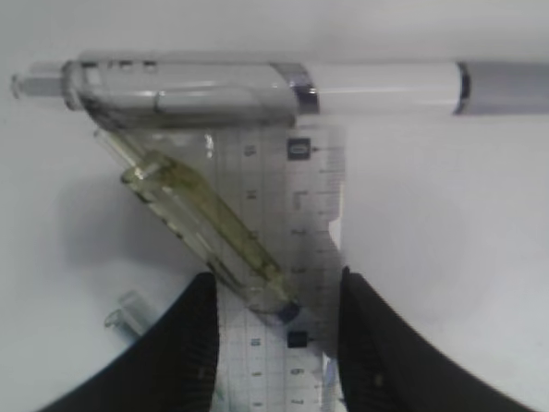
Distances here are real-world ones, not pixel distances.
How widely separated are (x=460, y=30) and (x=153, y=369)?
0.093 metres

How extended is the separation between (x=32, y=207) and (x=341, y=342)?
0.084 metres

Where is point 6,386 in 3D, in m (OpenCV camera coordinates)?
(-0.079, 0.053, 0.137)

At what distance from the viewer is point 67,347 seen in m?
0.132

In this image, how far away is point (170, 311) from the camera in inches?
3.85

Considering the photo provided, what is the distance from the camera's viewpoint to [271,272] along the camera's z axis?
11.4 cm

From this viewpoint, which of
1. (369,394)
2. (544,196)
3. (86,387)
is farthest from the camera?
(544,196)

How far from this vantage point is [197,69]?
0.095m

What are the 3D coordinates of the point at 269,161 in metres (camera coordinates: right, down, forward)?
(-0.001, -0.011, 0.106)

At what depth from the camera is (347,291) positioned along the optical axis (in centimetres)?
10.8

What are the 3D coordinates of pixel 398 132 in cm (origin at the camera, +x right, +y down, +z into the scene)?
(3.0, -1.8, 10.9)

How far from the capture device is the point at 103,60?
98 millimetres

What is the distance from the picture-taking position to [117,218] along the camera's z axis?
0.116 m

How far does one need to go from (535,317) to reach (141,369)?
11.1 cm

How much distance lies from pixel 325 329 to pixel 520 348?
6.0 centimetres

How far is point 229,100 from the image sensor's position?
0.311 ft

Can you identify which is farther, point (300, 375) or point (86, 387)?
point (300, 375)

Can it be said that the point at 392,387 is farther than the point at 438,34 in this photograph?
No

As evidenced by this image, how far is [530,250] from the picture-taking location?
4.87 inches

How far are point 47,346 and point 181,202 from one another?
65mm

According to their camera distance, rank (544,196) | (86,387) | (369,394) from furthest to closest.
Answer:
(544,196) > (369,394) > (86,387)

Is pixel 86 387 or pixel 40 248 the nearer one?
pixel 86 387

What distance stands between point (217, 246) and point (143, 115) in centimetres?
3.5
